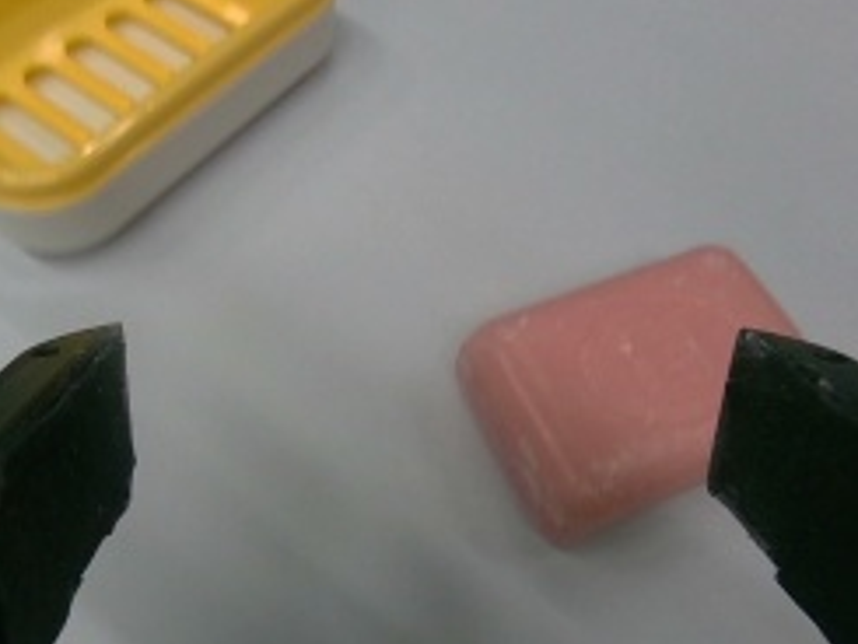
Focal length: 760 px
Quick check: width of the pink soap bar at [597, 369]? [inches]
2.0 inches
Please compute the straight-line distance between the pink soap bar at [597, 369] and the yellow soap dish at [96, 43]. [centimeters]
18.4 centimeters
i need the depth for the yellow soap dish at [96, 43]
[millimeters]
243 millimeters
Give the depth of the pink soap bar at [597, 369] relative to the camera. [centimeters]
17.3 centimeters
